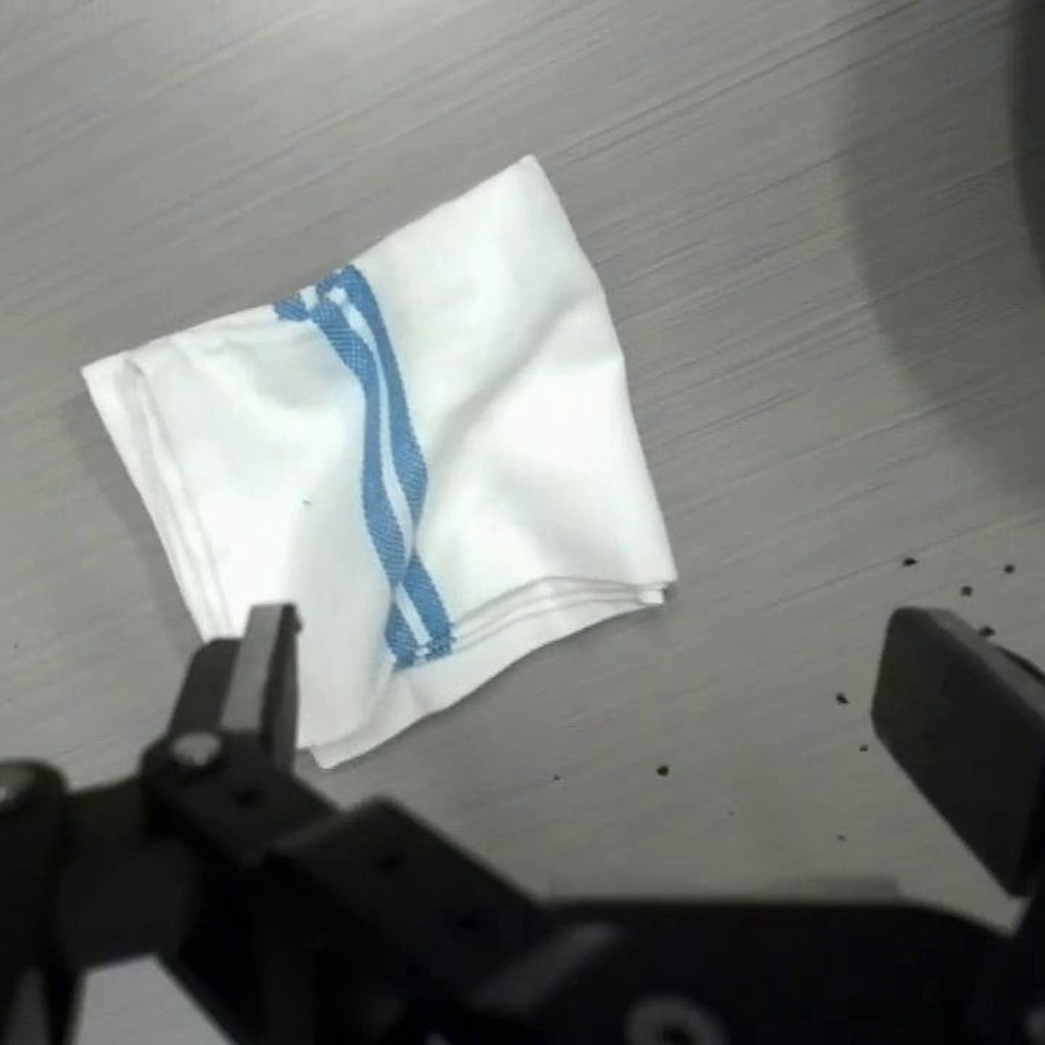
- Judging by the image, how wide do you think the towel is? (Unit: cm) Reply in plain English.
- My estimate is 16.5 cm.
